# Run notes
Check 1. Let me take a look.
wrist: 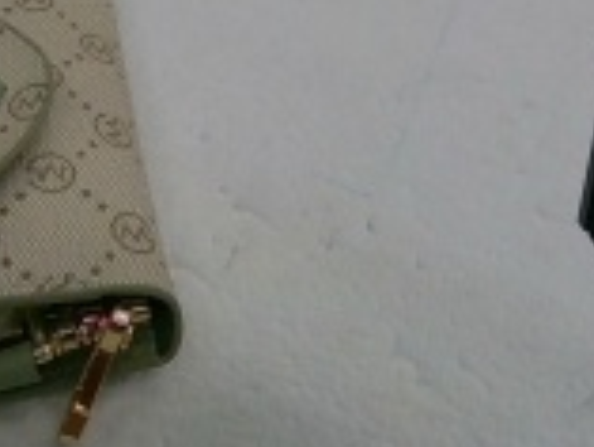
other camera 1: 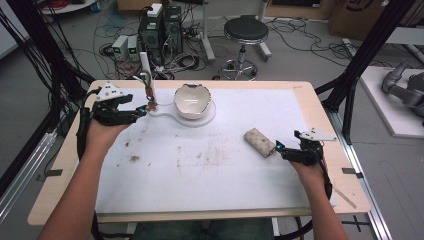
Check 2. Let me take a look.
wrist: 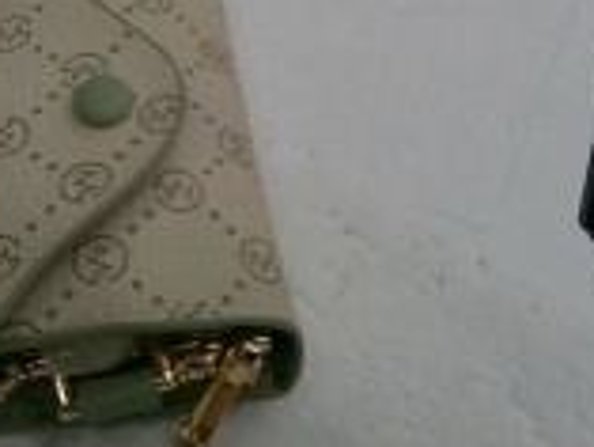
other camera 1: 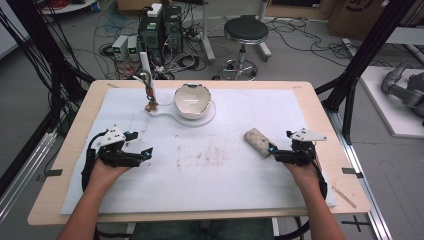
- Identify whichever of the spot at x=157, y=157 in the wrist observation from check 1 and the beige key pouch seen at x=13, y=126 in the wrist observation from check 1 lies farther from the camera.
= spot at x=157, y=157 in the wrist observation from check 1
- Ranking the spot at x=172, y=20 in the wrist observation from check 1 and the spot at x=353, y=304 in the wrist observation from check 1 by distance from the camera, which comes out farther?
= spot at x=172, y=20 in the wrist observation from check 1
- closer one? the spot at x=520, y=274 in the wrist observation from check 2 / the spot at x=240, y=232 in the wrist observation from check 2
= spot at x=240, y=232 in the wrist observation from check 2
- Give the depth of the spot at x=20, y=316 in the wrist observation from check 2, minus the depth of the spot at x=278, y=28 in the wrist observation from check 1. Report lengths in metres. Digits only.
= -0.088
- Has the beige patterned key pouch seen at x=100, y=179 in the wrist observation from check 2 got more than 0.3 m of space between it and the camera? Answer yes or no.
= No.
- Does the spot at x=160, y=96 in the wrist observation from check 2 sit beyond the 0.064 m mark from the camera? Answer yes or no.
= Yes.
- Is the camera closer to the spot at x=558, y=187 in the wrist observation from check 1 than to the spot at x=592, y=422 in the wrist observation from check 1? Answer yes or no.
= No.
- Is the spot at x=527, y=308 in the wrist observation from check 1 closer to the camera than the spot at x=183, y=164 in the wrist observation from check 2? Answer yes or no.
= No.
